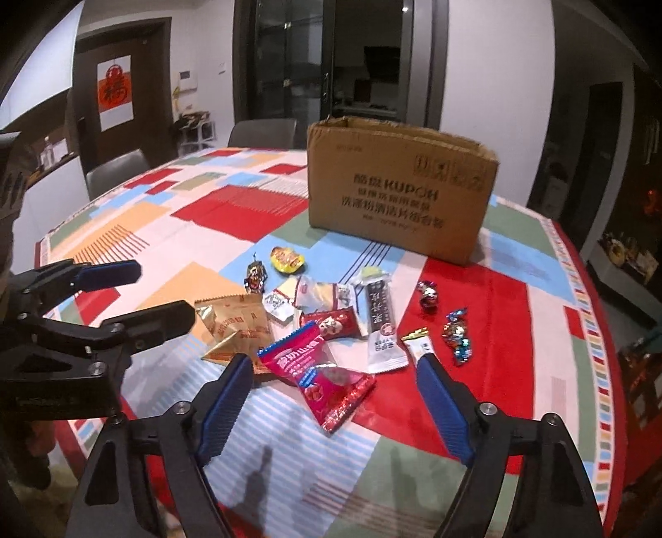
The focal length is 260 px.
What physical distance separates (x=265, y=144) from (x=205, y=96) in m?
1.618

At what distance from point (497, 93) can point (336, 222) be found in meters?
1.301

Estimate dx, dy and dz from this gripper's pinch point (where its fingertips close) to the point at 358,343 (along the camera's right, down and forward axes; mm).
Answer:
(20, 15, 94)

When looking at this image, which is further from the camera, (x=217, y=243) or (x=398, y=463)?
(x=217, y=243)

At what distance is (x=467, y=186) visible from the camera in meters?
0.241

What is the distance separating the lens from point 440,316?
24.7 centimetres

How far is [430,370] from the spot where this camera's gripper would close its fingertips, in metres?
0.050

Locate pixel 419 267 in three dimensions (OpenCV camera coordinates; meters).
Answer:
(0.106, -0.021, 0.308)

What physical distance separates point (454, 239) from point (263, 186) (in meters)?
0.408

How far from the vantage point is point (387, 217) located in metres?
0.312

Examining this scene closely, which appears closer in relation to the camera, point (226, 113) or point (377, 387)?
point (377, 387)

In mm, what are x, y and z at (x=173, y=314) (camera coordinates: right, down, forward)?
(-80, 15, 108)

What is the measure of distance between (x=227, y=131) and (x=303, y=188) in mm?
1880

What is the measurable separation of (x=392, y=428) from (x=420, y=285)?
16.0 cm

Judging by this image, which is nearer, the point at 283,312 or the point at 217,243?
the point at 283,312

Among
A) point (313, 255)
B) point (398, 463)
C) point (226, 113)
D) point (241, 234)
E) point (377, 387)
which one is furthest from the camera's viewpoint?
point (226, 113)

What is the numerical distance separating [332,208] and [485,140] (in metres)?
1.247

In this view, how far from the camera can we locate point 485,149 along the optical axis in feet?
0.921

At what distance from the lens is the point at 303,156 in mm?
727

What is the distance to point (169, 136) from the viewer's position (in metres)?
1.626

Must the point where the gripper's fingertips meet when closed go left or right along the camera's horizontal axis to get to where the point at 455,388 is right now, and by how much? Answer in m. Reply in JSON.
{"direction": "right", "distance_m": 0.045}

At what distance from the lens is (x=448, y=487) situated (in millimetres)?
124

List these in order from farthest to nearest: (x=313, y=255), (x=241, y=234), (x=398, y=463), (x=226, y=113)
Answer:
1. (x=226, y=113)
2. (x=241, y=234)
3. (x=313, y=255)
4. (x=398, y=463)

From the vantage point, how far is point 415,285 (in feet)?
0.928

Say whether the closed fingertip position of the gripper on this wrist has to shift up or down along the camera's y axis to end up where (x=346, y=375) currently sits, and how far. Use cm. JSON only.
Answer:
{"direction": "down", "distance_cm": 3.1}

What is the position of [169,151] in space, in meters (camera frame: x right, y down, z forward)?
(-1.483, -1.192, 1.697)

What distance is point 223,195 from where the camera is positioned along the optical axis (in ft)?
1.575
